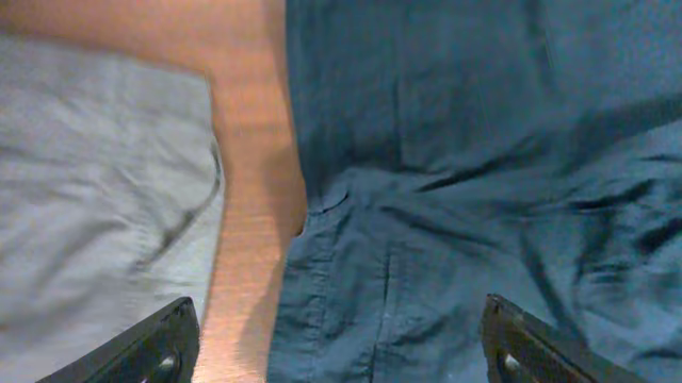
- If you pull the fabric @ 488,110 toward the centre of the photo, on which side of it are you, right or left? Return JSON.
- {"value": "left"}
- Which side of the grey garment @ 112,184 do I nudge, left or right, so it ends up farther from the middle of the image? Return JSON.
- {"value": "right"}
